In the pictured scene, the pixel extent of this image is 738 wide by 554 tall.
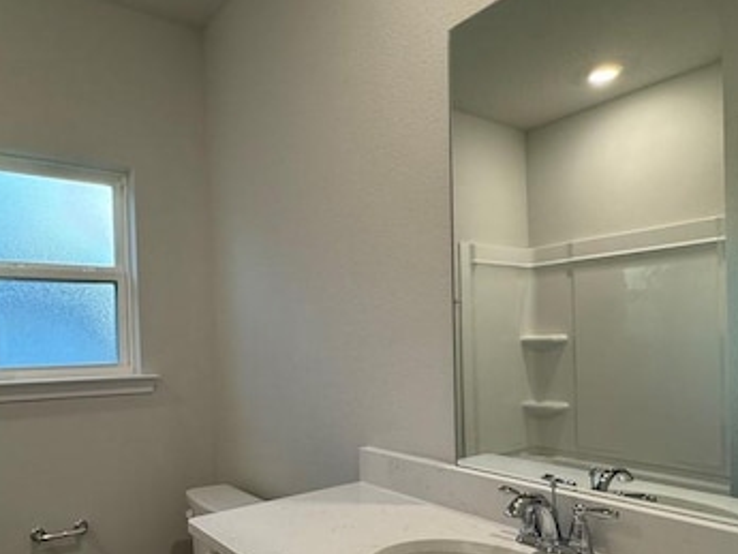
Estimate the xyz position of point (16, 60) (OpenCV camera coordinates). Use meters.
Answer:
(-1.32, -0.78, 1.93)

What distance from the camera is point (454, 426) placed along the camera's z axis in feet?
4.18

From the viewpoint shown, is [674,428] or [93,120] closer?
[674,428]

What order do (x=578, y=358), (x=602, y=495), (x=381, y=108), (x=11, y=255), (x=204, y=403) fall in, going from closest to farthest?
(x=602, y=495) < (x=578, y=358) < (x=381, y=108) < (x=11, y=255) < (x=204, y=403)

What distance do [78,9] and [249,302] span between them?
132cm

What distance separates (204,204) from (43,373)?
991 mm

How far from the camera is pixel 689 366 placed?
100 cm

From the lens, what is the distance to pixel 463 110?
1375 mm

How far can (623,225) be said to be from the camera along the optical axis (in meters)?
1.14

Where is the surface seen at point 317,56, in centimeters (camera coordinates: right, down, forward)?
(-19, -68, 180)

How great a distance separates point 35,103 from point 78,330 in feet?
2.84

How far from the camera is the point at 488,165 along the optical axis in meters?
1.35

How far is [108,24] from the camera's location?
7.15 feet

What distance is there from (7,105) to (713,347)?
2.25 metres

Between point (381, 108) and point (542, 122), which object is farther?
point (381, 108)

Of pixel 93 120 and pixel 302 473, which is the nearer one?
pixel 302 473

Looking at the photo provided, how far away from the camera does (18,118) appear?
1903 mm

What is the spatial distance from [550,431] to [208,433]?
157 cm

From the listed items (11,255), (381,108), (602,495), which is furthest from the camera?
(11,255)

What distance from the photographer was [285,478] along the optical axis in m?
1.83

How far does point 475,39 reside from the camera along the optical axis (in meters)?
1.36

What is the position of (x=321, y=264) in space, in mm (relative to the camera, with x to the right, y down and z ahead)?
(-167, -25, 1717)

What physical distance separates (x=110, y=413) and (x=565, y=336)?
1700 millimetres
